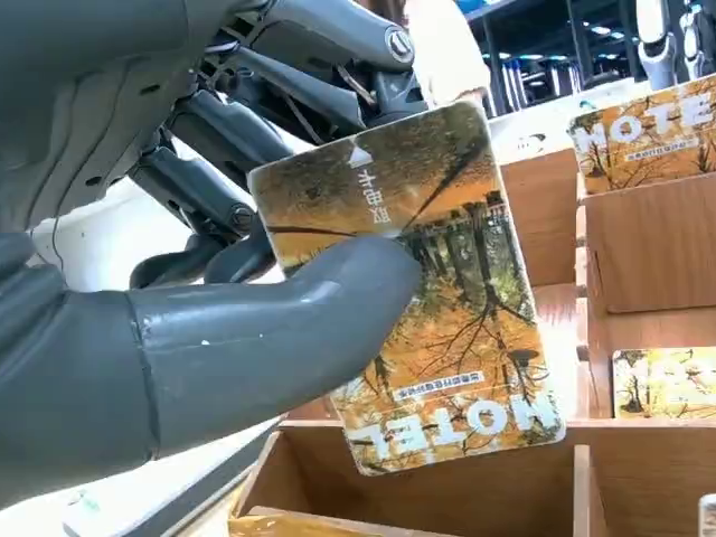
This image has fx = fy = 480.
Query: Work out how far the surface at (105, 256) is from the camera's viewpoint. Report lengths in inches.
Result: 40.4
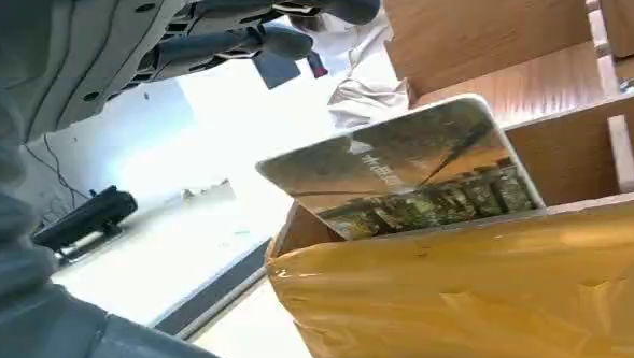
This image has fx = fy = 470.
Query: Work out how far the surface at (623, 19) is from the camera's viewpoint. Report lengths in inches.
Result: 6.7
